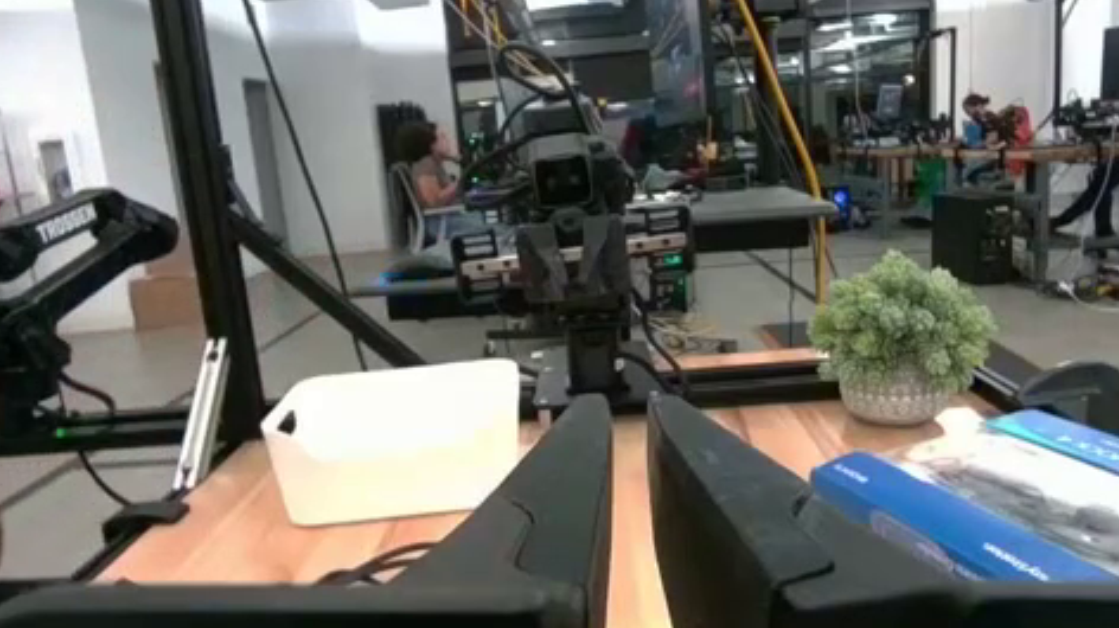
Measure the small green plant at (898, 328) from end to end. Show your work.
Physical size ≈ 13.2 cm
Opposite edges: (828, 301), (982, 361)
Apparent size = √((982 - 828)² + (361 - 301)²) = 165 px
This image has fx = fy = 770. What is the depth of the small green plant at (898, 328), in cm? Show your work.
Depth = focal length · physical size / apparent size = 770 · 13.2 / 165 = 61.6 cm
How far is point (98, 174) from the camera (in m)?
4.82
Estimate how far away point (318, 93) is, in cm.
519.1
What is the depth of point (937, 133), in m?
5.32
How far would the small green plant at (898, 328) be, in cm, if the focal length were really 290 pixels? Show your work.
Depth = focal length · physical size / apparent size = 290 · 13.2 / 165 = 23.2 cm
